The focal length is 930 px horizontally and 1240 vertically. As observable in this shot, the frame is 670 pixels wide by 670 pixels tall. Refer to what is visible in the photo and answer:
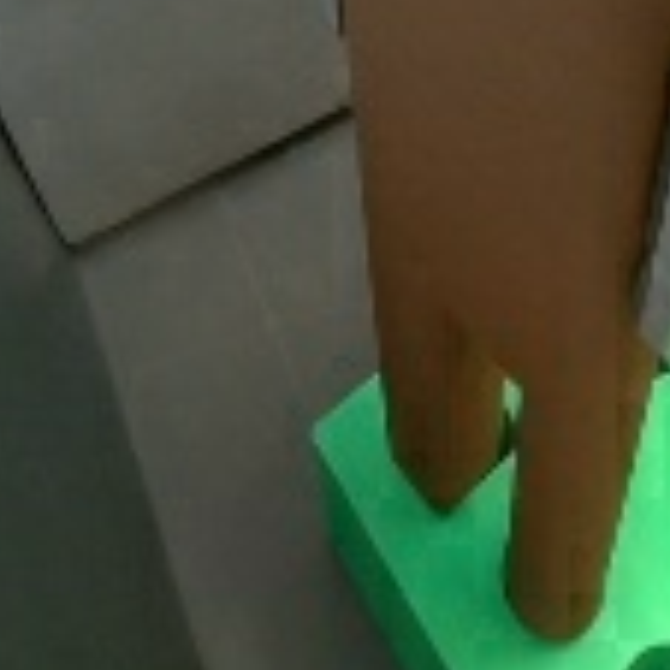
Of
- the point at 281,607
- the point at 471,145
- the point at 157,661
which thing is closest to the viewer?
the point at 471,145

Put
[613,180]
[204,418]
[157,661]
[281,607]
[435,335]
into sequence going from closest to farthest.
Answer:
1. [613,180]
2. [435,335]
3. [157,661]
4. [281,607]
5. [204,418]

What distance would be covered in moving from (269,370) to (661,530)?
0.142 meters

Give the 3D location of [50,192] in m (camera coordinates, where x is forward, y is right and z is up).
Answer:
(0.341, -0.099, 0.038)

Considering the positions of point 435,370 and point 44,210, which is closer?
point 435,370

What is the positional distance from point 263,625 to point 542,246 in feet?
0.557

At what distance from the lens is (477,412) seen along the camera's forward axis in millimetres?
220

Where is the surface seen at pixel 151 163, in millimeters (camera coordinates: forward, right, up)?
(349, -66, 47)

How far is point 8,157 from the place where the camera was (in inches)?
13.12

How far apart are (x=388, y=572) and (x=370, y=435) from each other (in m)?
0.029

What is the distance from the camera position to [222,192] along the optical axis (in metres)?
0.358

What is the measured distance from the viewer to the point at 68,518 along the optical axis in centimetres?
24.8

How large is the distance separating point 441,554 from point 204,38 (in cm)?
18.2

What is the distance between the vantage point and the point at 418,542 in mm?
238

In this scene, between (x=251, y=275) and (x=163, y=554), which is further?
(x=251, y=275)

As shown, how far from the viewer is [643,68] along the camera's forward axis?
0.108 meters

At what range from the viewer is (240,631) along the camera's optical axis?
11.18 inches

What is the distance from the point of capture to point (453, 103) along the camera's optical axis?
0.143m

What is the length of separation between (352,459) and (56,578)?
0.075 meters

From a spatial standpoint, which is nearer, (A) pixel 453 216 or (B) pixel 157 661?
(A) pixel 453 216

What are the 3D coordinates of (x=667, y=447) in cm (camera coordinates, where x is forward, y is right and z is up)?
(24.3, 9.0, -2.3)

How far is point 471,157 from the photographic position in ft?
0.479

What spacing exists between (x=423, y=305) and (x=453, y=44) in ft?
0.196
